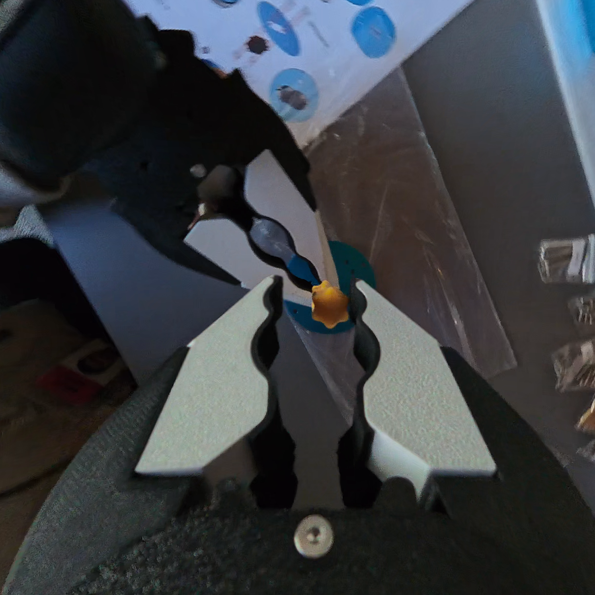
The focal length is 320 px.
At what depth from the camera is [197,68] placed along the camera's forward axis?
144 mm

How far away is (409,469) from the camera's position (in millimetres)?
61

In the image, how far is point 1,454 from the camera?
0.264m

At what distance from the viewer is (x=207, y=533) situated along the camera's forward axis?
4.9cm

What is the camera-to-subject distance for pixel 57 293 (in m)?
0.401

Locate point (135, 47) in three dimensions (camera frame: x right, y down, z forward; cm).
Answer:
(-3.5, -5.5, 7.7)

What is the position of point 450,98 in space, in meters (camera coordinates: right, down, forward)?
(0.129, -0.164, 0.267)

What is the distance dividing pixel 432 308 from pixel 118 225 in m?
0.279

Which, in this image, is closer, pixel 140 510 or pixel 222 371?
pixel 140 510

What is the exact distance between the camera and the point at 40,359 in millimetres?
333

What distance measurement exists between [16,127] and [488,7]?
0.344 metres

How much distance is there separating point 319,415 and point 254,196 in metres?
0.208

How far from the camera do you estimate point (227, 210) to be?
0.628 feet

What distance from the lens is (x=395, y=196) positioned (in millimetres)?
275

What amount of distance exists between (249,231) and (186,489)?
15.8 centimetres

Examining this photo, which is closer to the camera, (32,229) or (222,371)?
(222,371)

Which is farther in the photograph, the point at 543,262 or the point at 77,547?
the point at 543,262

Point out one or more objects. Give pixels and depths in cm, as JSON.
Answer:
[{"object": "blue plate", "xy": [354, 264], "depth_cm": 27.4}]
